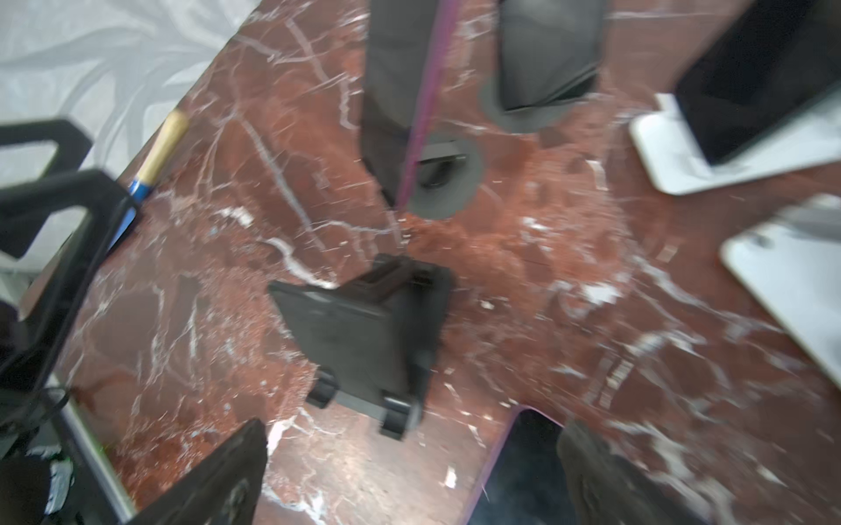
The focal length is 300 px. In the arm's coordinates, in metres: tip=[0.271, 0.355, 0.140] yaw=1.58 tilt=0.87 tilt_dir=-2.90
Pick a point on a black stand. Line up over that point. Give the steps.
Black stand: at (366, 329)
Spot straight below the gripper: (459, 409)
Error right in the image ≈ -0.030 m
Error up in the image ≈ 0.036 m
Image right, in the arm's axes = (cos(yaw), sin(yaw)) = (cos(1.58), sin(1.58)) = (-0.009, 1.000)
Image up, in the arm's axes = (-sin(yaw), cos(yaw)) = (-1.000, -0.009)
Move = error right × image right + error up × image up = -0.030 × (-0.009, 1.000) + 0.036 × (-1.000, -0.009) = (-0.036, -0.030) m
New position = tip + move = (0.271, 0.355) + (-0.036, -0.030) = (0.235, 0.325) m
Distance to move = √((-0.036)² + (-0.030)²) = 0.047 m
Lined up to begin with (within 0.02 m)? 0.047 ≥ 0.02, so no
